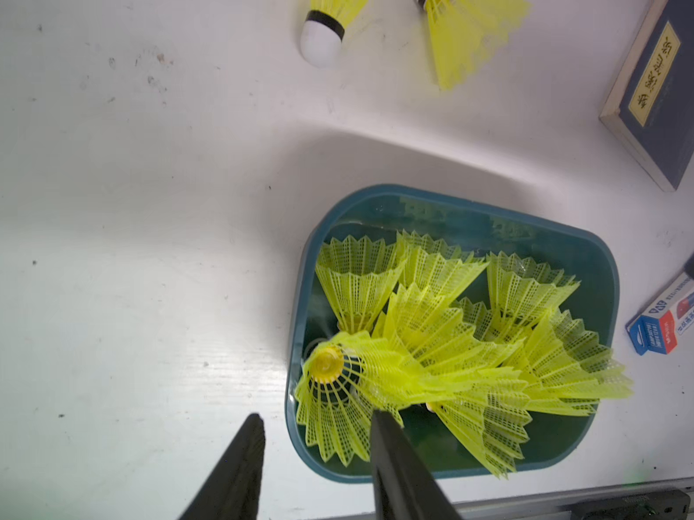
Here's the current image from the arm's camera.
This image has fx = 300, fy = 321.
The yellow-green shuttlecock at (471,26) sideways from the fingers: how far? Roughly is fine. Right 10 centimetres.
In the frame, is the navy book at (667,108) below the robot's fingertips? No.
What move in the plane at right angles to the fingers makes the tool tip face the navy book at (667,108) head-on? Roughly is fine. Right 34 centimetres / up 8 centimetres.
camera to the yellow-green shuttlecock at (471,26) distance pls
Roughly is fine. 21 centimetres.
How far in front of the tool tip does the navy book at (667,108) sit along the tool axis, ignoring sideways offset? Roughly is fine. 26 centimetres.
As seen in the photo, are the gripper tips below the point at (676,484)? No.
